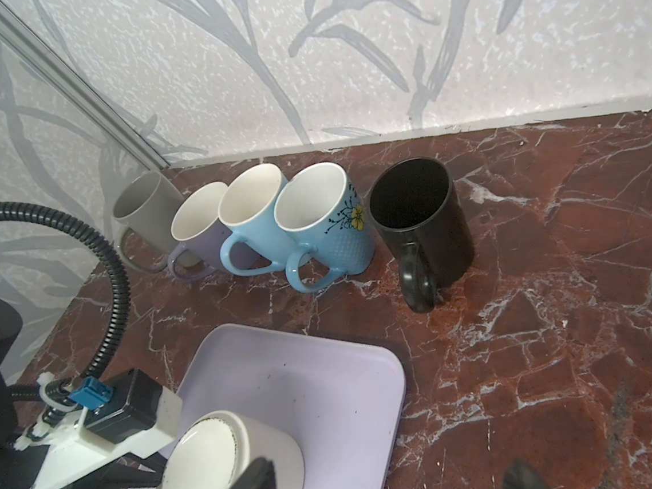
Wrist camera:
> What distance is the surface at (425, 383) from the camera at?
0.335 m
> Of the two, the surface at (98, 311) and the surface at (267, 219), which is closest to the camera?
The surface at (267, 219)
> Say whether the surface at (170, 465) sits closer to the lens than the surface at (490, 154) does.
Yes
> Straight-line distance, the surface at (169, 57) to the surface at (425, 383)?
0.599 m
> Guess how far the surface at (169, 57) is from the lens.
0.653 m
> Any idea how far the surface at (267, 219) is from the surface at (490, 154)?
0.268 m
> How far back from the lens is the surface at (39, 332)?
0.751 m
